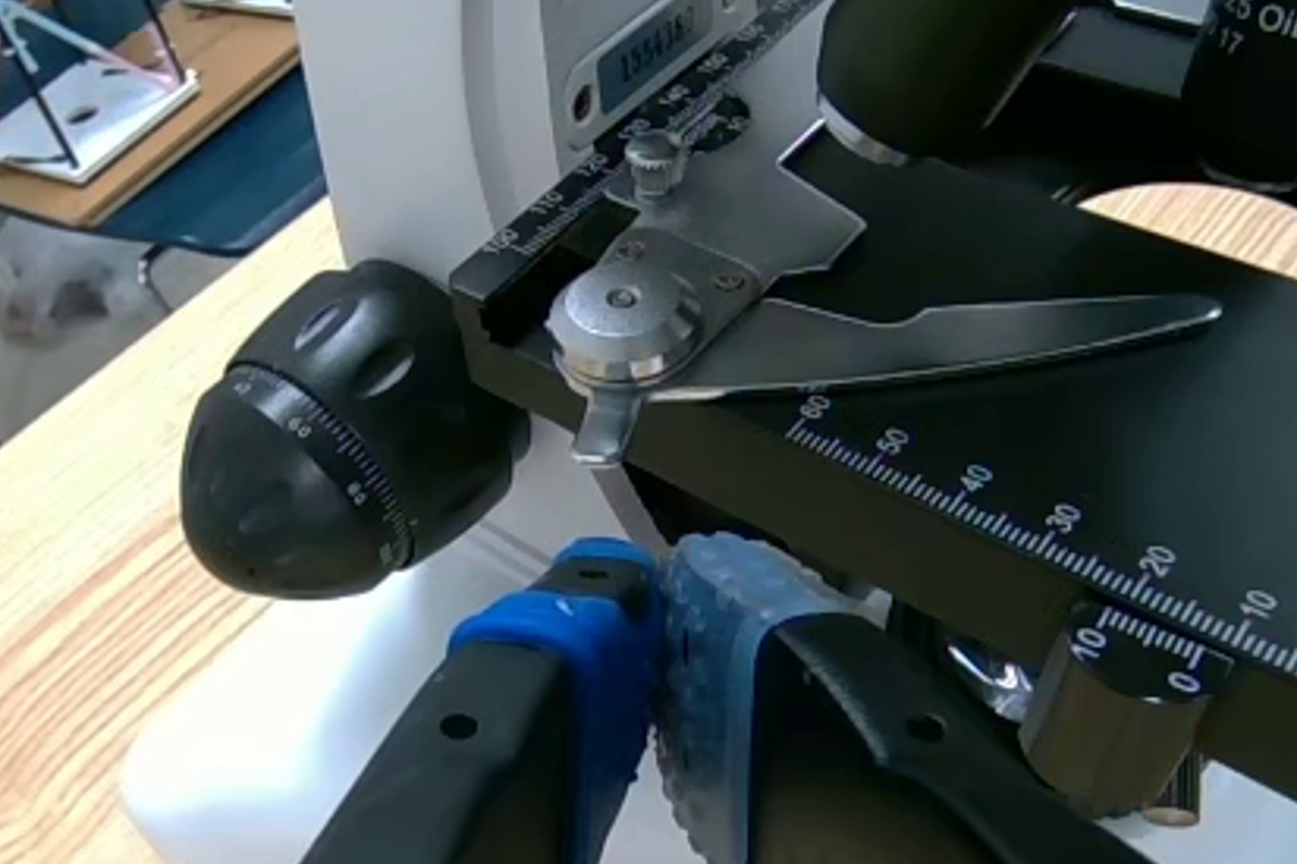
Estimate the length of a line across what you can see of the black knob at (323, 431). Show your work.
Real span: about 4.9 cm
Endpoints: (256, 330), (411, 562)
Apparent span = sqrt((411 - 256)^2 + (562 - 330)^2) = 279 px
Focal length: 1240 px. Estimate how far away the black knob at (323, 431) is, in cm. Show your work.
Distance = focal length * real span / apparent span = 1240 * 4.9 / 279 = 21.8 cm
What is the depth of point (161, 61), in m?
1.133
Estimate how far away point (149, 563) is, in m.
0.389
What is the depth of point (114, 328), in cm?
152.6
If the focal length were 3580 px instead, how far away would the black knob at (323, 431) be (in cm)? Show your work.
Distance = focal length * real span / apparent span = 3580 * 4.9 / 279 = 62.9 cm
